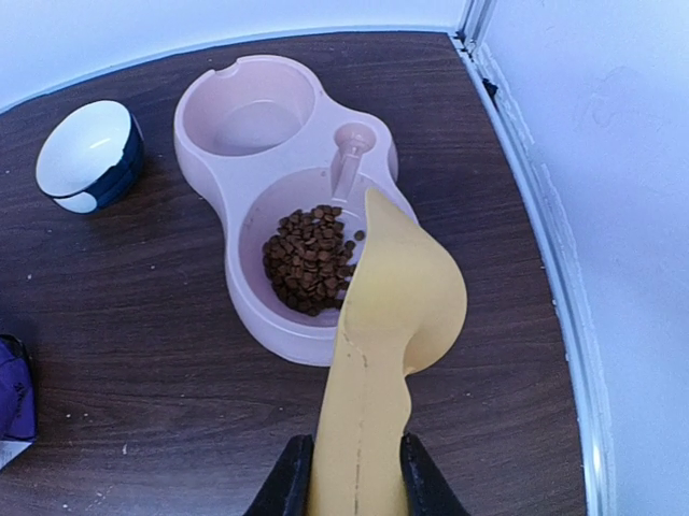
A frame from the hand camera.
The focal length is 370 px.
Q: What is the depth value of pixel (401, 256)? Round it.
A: 0.12 metres
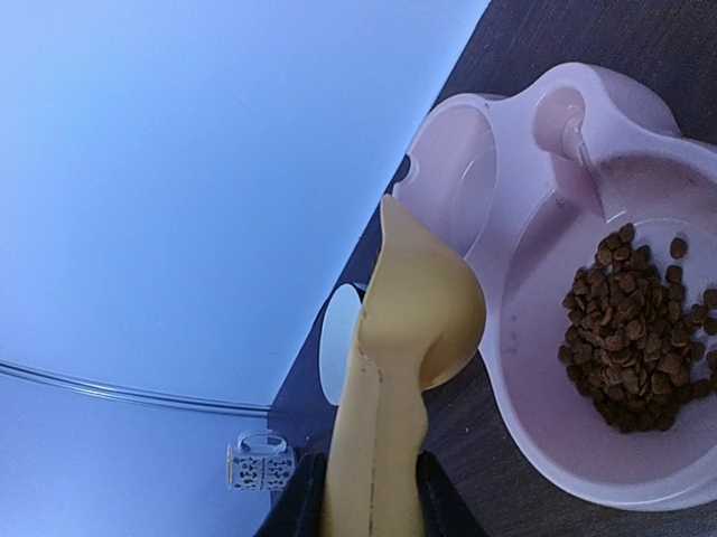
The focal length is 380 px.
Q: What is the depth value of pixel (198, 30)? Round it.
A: 0.31 metres
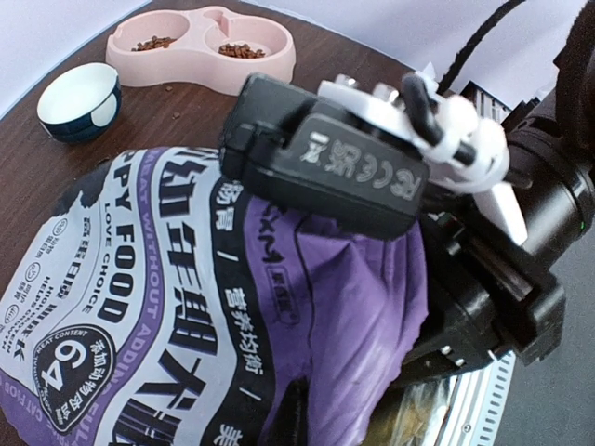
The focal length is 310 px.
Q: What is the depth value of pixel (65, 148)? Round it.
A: 0.32 metres
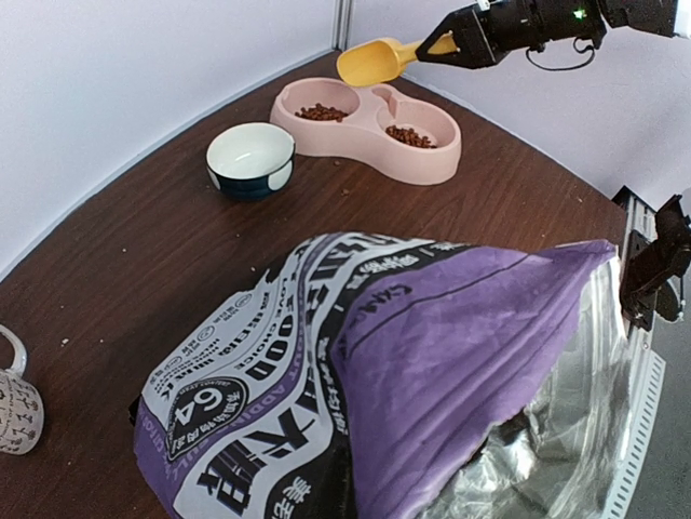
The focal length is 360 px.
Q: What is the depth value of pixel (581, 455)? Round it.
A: 0.13 metres
